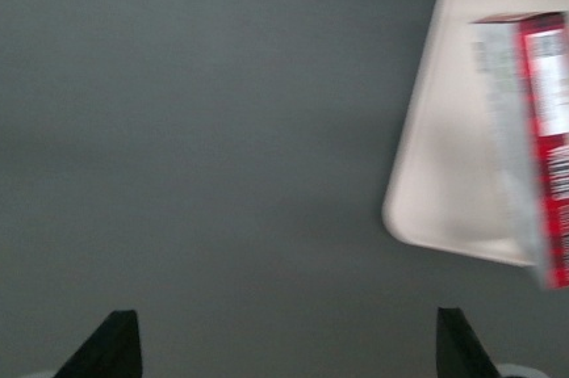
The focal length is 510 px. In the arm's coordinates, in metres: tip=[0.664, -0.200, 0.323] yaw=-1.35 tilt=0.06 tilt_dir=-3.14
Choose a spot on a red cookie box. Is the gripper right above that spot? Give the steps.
Red cookie box: at (555, 148)
Going straight down, the gripper lands at: (310, 128)
Offset right in the image ≈ 0.162 m
Offset up in the image ≈ 0.012 m, after correcting for the viewing angle (in raw pixels, the point is below the landing spot)
Image right, in the arm's axes = (cos(yaw), sin(yaw)) = (cos(-1.35), sin(-1.35)) = (0.219, -0.976)
Image up, in the arm's axes = (-sin(yaw), cos(yaw)) = (0.976, 0.219)
Move = offset right × image right + offset up × image up = 0.162 × (0.219, -0.976) + 0.012 × (0.976, 0.219) = (0.047, -0.155) m
New position = tip + move = (0.664, -0.200) + (0.047, -0.155) = (0.711, -0.355) m
Length of the move = √(0.047² + (-0.155)²) = 0.162 m
Lined up (within 0.02 m)? 0.162 ≥ 0.02, so no
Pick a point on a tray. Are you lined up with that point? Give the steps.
Tray: at (443, 188)
Going straight down, the gripper lands at: (310, 128)
Offset right in the image ≈ 0.125 m
Offset up in the image ≈ -0.060 m
Image right, in the arm's axes = (cos(yaw), sin(yaw)) = (cos(-1.35), sin(-1.35)) = (0.219, -0.976)
Image up, in the arm's axes = (-sin(yaw), cos(yaw)) = (0.976, 0.219)
Move = offset right × image right + offset up × image up = 0.125 × (0.219, -0.976) + (-0.060) × (0.976, 0.219) = (-0.031, -0.135) m
New position = tip + move = (0.664, -0.200) + (-0.031, -0.135) = (0.633, -0.335) m
Length of the move = √((-0.031)² + (-0.135)²) = 0.139 m
Lined up (within 0.02 m)? 0.139 ≥ 0.02, so no
